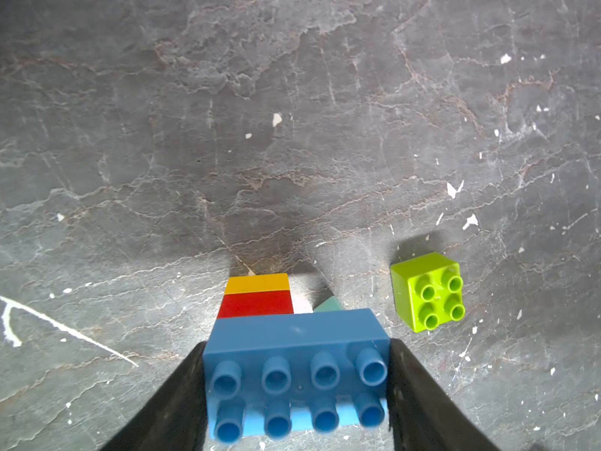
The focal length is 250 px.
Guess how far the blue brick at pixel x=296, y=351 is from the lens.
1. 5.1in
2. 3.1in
2
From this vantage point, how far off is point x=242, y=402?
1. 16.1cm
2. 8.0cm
2
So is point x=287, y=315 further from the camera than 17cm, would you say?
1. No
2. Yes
1
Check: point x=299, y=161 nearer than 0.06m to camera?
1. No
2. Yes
1
